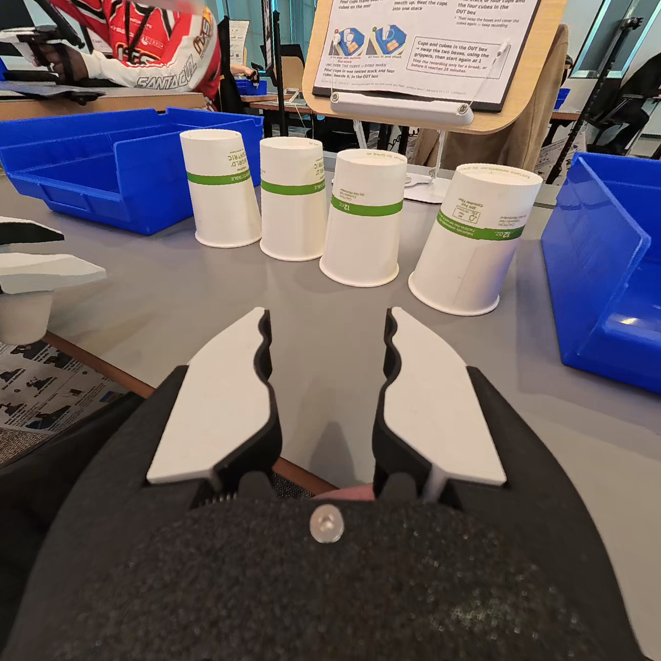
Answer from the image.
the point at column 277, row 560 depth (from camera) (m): 0.045
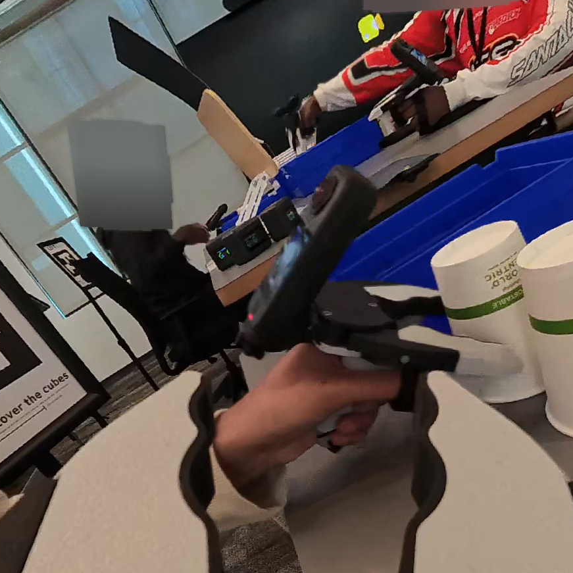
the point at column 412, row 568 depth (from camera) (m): 0.066
